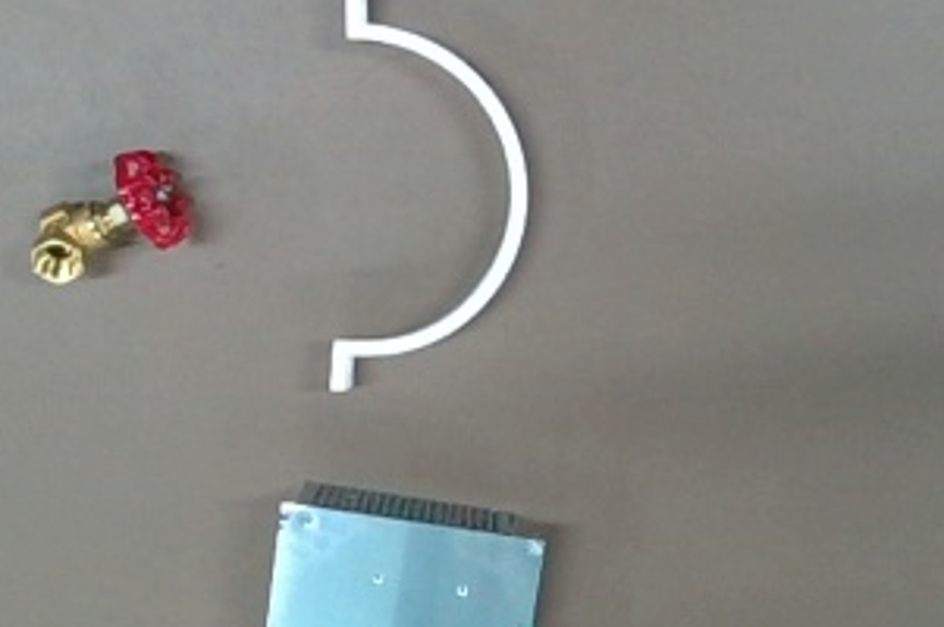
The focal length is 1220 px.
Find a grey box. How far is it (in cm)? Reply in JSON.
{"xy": [406, 600], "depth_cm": 59.9}
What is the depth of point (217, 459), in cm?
63.2
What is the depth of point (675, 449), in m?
0.623
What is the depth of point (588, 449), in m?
0.625
